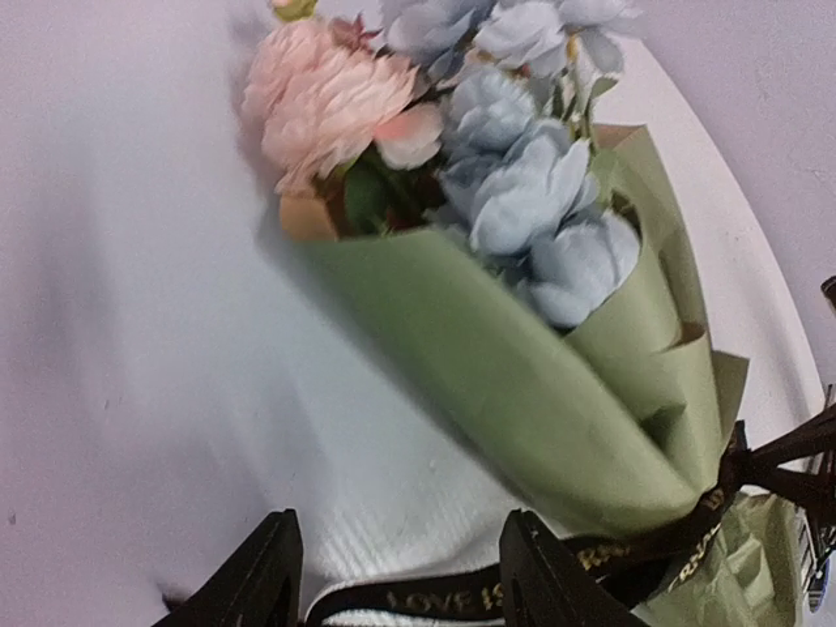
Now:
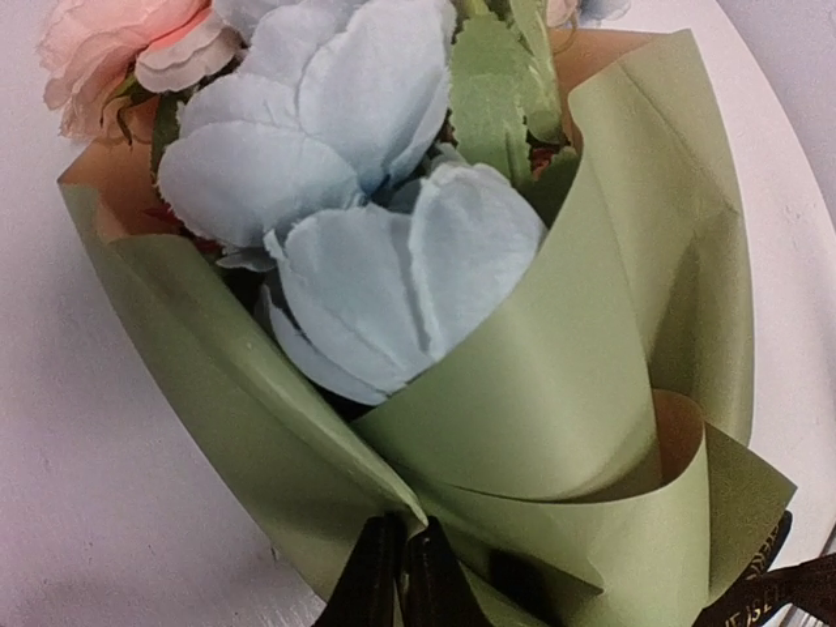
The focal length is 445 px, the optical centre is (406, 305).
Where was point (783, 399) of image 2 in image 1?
hidden
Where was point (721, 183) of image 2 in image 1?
[674, 216]
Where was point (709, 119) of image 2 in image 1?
[665, 178]
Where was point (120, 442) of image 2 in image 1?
[315, 395]
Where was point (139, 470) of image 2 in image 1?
[330, 415]
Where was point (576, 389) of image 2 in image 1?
[626, 301]
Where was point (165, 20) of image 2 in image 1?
[392, 111]
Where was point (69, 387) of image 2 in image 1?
[270, 356]
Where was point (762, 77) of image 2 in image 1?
[701, 132]
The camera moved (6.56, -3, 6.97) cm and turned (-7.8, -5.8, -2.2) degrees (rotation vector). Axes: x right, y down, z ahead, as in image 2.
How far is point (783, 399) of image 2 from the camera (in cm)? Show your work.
Match in image 1: hidden, so can't triangulate
Depth ≈ 22.4 cm
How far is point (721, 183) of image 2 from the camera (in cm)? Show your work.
Match in image 1: (674, 216)
Lens distortion: too large to triangulate
Depth ≈ 11.4 cm
